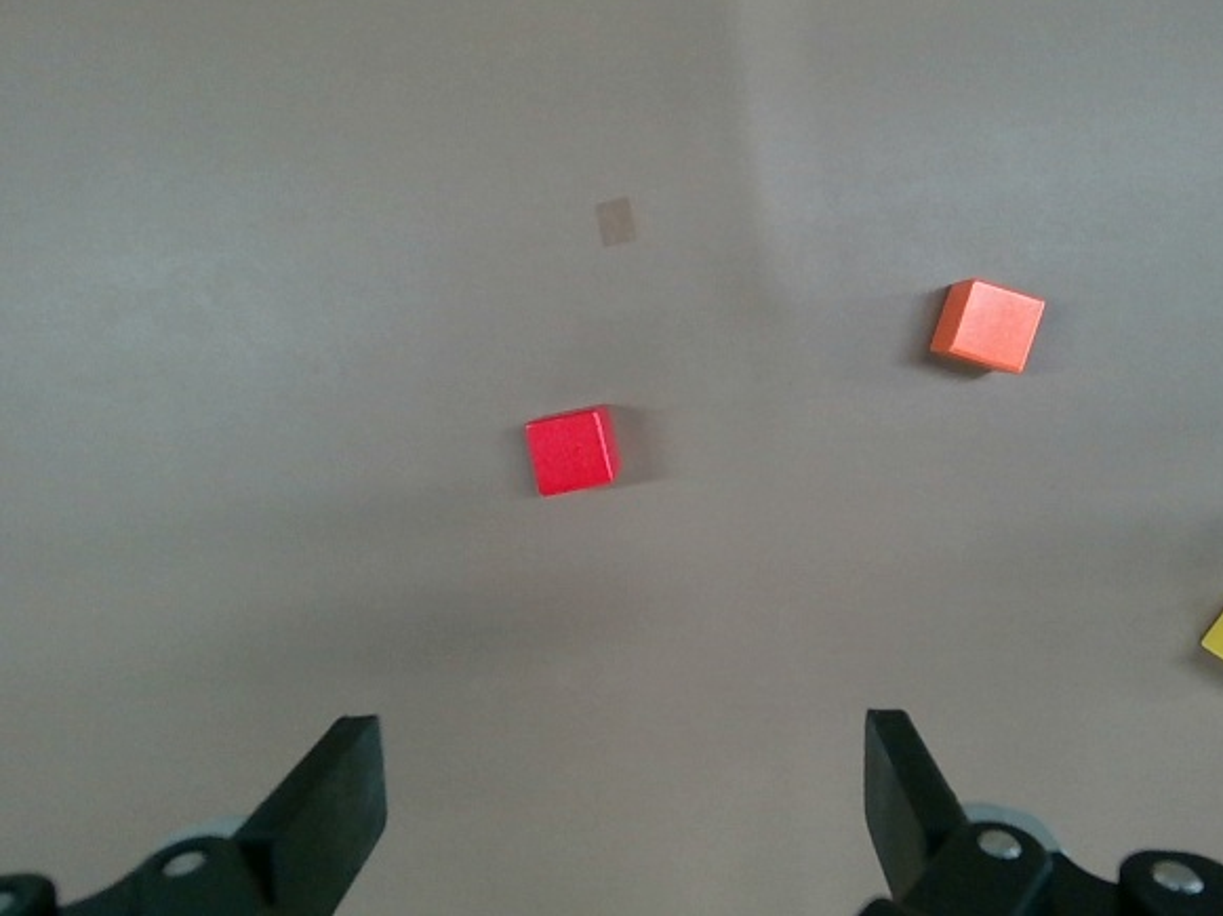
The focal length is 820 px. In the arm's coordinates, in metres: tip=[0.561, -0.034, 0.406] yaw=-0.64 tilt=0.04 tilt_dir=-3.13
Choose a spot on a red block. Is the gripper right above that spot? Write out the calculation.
Red block: pixel (573, 447)
Going straight down, the gripper lands at: (683, 442)
Error right in the picture ≈ -0.071 m
Error up in the picture ≈ 0.005 m
Picture right, in the arm's axes = (cos(yaw), sin(yaw)) = (cos(-0.64), sin(-0.64)) = (0.802, -0.597)
Picture up, in the arm's axes = (-sin(yaw), cos(yaw)) = (0.597, 0.802)
Move = error right · picture right + error up · picture up = -0.071 · (0.802, -0.597) + 0.005 · (0.597, 0.802) = (-0.054, 0.046) m
Goal = tip + move = (0.561, -0.034) + (-0.054, 0.046) = (0.507, 0.012) m
Distance to move = √((-0.054)² + 0.046²) = 0.071 m
Lined up (within 0.02 m)? 0.071 ≥ 0.02, so no
